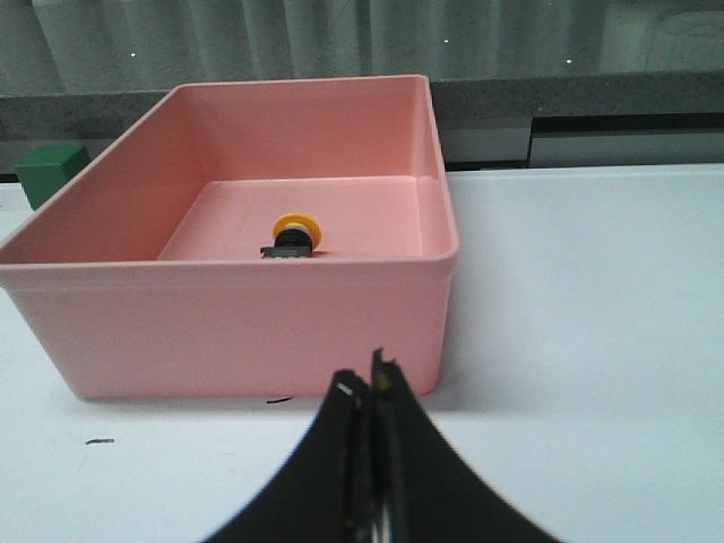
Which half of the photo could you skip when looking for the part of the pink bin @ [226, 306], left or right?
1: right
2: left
1
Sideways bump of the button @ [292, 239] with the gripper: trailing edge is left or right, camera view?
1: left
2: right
2
